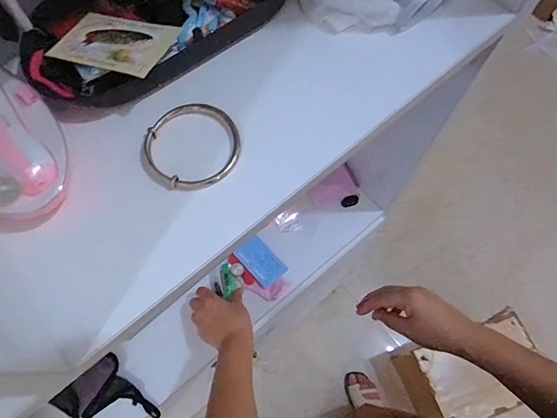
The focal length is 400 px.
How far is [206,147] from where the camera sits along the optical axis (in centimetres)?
29.1

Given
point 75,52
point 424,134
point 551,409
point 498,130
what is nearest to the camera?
point 75,52

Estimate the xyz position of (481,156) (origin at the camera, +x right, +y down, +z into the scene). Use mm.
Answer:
(735, -191, 1522)

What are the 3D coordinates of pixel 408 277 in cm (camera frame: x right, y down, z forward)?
(53.4, 28.6, 169.4)

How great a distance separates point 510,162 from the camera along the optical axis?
151.6 cm

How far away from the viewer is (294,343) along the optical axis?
139.3 cm

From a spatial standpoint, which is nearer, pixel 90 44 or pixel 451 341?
pixel 90 44

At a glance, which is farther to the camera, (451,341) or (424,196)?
(424,196)

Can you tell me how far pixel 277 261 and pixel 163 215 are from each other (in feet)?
1.304

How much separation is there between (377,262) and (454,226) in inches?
12.79

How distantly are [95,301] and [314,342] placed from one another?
1.228m

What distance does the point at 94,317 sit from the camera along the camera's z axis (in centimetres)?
25.5

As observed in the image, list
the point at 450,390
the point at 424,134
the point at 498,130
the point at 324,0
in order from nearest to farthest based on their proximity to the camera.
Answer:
the point at 324,0 < the point at 424,134 < the point at 450,390 < the point at 498,130

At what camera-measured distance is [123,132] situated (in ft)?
0.970

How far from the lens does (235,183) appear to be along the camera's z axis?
328mm

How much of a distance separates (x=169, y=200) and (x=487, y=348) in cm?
38.7

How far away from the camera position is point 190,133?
0.293 meters

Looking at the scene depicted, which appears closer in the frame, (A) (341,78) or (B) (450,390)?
(A) (341,78)

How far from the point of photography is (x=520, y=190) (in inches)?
60.35

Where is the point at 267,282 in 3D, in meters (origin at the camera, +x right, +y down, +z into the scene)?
(-0.019, 0.122, 0.664)

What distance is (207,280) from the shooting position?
672mm

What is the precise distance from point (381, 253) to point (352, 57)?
1.405 m

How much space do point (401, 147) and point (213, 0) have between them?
0.451 m
